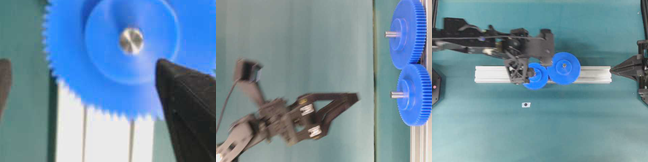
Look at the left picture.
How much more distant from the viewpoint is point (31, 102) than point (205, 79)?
6.8 inches

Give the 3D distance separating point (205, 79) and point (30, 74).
7.3 inches

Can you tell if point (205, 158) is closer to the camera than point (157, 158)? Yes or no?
Yes

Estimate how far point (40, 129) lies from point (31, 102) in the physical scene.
0.7 inches

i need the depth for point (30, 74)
11.7 inches

